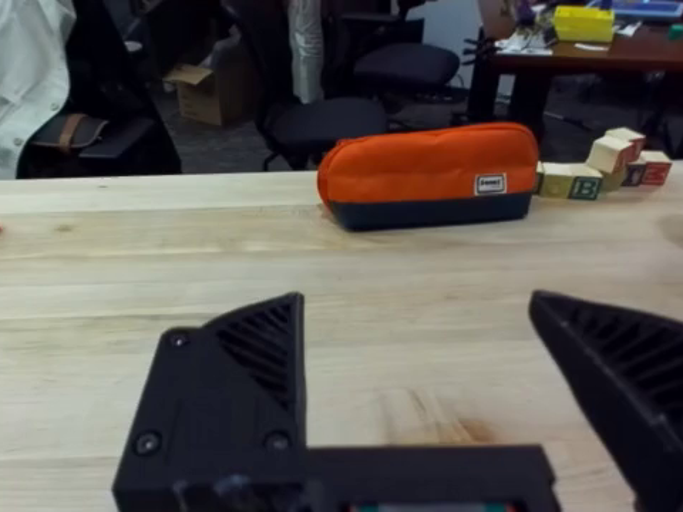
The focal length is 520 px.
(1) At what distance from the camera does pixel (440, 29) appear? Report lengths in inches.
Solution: That's 102.4in.
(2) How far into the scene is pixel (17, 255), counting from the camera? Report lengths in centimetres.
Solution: It's roughly 50.9cm from the lens.
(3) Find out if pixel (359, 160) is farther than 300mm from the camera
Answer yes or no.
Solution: yes
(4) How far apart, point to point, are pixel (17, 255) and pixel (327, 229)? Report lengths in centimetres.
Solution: I get 32.1cm.
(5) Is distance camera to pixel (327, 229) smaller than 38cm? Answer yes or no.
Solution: no
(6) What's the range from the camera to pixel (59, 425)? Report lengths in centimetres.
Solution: Depth: 34.7cm.
